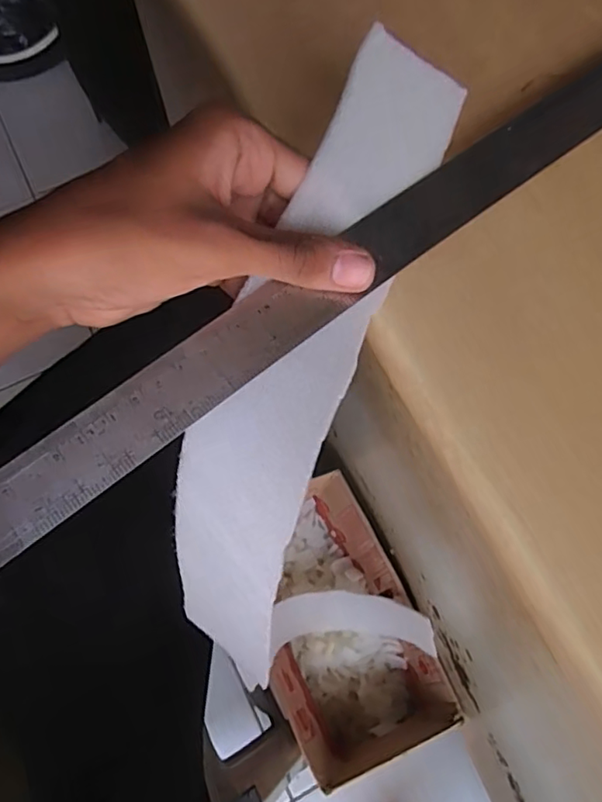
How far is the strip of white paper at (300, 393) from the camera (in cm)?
24.5
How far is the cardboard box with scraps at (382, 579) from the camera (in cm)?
70.3
